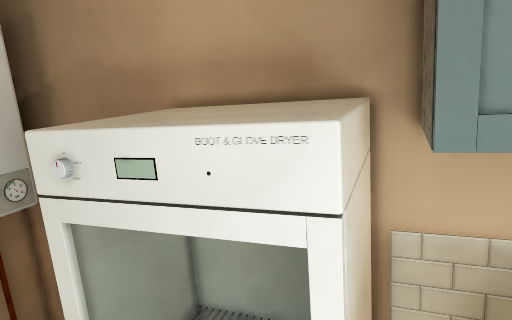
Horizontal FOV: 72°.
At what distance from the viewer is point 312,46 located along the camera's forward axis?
3.020 ft

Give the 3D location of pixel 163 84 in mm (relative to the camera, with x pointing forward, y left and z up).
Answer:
(1117, 295, 241)

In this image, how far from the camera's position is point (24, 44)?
1.303 metres

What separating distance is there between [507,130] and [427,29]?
0.907 ft

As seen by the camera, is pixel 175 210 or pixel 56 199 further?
pixel 56 199

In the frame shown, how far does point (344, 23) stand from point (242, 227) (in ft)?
2.013

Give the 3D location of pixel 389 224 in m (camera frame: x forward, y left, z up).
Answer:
(0.950, -0.362, -0.175)

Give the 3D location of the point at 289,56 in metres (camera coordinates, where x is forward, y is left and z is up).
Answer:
(0.949, -0.091, 0.281)

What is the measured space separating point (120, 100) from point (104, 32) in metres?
0.225

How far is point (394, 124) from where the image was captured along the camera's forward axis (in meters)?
0.889

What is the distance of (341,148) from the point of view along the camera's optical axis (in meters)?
0.457

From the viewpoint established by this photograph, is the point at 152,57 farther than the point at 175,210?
Yes

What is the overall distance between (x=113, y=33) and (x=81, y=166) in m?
0.682

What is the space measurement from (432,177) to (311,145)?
562mm

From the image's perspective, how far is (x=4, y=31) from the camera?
132.7 cm

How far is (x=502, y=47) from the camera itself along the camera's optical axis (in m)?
0.516

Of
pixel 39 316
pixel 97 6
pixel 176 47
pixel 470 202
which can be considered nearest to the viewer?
pixel 470 202

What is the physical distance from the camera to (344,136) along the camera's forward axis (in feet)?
1.572

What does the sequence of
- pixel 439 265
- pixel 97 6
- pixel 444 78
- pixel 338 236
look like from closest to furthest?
pixel 338 236, pixel 444 78, pixel 439 265, pixel 97 6

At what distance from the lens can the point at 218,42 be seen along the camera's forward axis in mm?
1016

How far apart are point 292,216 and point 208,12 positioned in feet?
2.427

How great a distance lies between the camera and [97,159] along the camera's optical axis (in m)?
0.615
